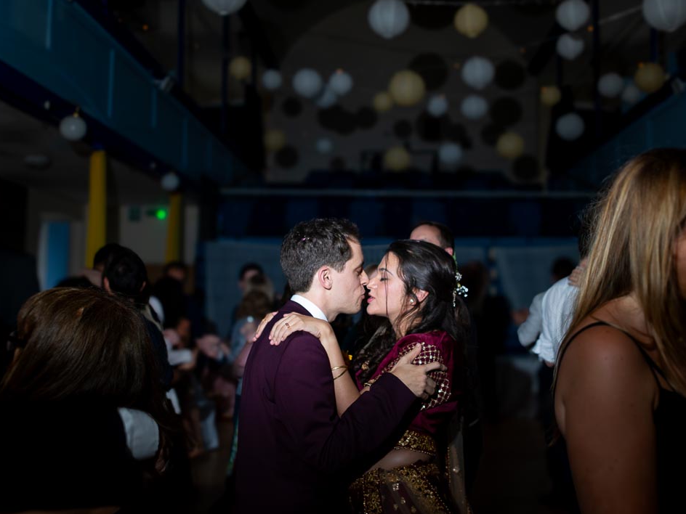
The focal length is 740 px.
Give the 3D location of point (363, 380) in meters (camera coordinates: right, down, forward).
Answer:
(0.07, 0.40, 2.43)

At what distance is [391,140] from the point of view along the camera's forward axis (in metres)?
14.5

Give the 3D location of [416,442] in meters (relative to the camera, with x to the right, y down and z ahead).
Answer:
(0.22, 0.55, 2.24)

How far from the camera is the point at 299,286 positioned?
2.13m

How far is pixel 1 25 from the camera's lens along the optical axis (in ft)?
15.4

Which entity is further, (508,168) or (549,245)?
(508,168)

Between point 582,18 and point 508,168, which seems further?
point 508,168

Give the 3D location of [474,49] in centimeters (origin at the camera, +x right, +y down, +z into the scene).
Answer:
(263, -418, 1441)

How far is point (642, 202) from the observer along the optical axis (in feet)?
3.95

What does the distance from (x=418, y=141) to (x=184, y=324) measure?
939 centimetres

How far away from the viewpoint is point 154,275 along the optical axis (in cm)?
1179

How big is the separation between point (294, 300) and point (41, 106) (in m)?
3.98

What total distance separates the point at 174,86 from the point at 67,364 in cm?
711

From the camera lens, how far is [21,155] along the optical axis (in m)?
7.83

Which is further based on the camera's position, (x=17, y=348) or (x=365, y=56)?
(x=365, y=56)

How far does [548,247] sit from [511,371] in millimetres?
1663

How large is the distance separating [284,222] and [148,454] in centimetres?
931

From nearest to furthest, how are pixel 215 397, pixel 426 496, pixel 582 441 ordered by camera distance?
pixel 582 441 < pixel 426 496 < pixel 215 397

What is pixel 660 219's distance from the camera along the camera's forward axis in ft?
3.89

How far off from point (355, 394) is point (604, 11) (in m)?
10.8

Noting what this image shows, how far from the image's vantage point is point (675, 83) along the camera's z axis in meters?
7.48

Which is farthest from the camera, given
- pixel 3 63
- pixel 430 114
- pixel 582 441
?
pixel 430 114

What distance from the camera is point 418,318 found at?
235cm
